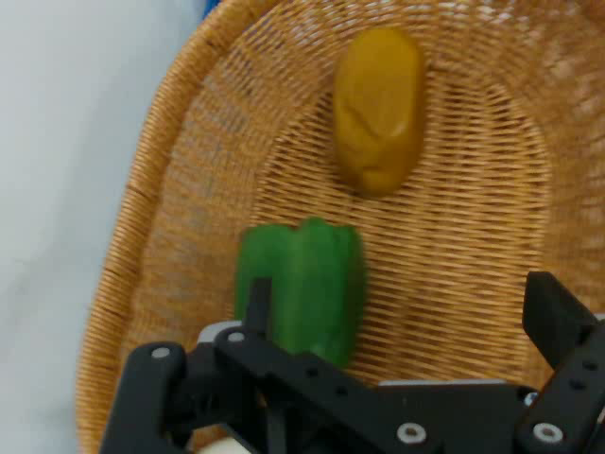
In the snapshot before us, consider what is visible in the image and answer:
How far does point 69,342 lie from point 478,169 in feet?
0.97

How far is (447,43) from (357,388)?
0.948 feet

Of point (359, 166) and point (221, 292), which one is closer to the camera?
point (359, 166)

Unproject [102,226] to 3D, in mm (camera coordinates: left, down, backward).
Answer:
(146, 0, -417)

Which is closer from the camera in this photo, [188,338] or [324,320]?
[324,320]

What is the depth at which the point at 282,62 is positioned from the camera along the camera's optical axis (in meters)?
0.37

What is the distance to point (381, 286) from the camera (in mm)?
327

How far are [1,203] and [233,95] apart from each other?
0.21m

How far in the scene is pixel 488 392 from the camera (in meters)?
0.12

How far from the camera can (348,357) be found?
0.29 m

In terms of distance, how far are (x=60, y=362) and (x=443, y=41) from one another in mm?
330

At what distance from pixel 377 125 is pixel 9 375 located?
30.8 centimetres

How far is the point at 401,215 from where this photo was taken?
13.23 inches

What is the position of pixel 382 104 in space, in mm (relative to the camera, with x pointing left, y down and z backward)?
(-41, -64, -299)

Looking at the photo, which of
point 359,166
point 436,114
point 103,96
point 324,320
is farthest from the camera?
point 103,96

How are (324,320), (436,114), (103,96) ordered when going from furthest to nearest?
1. (103,96)
2. (436,114)
3. (324,320)

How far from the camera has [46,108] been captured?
0.46 metres

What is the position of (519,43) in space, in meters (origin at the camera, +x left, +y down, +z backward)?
(-0.124, -0.104, -0.330)

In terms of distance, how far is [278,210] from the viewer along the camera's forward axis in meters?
0.36

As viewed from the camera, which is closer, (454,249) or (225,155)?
(454,249)

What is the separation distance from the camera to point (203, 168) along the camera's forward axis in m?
0.36

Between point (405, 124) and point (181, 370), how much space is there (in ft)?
0.67

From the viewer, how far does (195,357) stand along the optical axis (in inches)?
5.41
